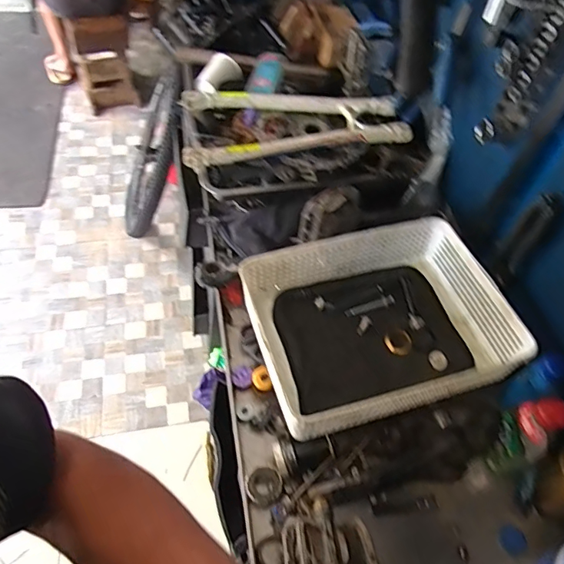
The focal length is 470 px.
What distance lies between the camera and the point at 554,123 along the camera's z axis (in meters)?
0.573

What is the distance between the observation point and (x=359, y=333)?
671 mm

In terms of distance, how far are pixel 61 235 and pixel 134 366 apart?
64.8cm

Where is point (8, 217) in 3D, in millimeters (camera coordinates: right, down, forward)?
(-1080, -257, 1858)

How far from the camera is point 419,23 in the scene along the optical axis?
1.610 feet

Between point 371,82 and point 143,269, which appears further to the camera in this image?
point 143,269

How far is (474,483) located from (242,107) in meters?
0.711

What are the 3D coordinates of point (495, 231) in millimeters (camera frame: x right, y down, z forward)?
(321, -75, 704)

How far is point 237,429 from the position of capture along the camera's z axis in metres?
0.629

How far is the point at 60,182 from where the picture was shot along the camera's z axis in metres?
2.003

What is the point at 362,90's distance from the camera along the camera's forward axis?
0.879 meters

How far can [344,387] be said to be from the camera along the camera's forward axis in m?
0.641

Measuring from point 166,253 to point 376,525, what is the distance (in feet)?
4.721

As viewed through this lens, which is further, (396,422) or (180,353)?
(180,353)

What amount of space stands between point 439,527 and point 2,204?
1962mm

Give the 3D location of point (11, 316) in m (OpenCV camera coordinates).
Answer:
(-0.952, 0.123, 1.653)

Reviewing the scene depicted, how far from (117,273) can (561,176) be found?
1.539 m

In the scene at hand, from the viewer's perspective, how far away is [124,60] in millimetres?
2139

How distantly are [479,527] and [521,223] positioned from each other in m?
0.396

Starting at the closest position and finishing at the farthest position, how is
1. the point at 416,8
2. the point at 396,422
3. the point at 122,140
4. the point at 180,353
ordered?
the point at 416,8 → the point at 396,422 → the point at 180,353 → the point at 122,140

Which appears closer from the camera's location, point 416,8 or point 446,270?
point 416,8

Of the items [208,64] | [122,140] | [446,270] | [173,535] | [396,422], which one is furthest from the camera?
[122,140]

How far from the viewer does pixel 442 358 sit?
0.649 meters
